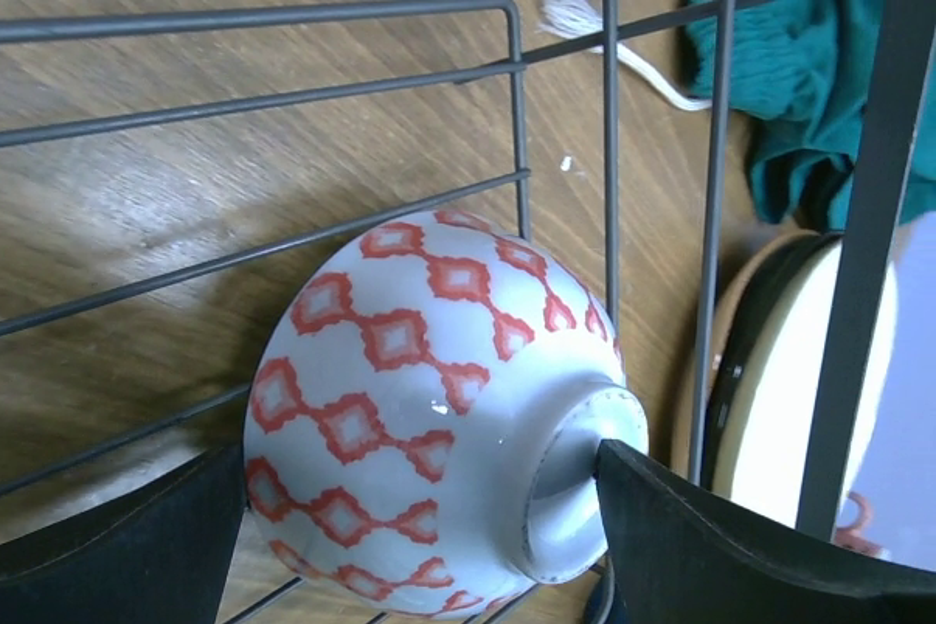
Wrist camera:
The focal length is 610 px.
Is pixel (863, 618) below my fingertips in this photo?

Yes.

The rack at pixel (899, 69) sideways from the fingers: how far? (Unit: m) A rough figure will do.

Right: 0.10 metres.

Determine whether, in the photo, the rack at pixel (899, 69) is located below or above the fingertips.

Above.

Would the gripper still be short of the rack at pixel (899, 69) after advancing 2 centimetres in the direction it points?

Yes.

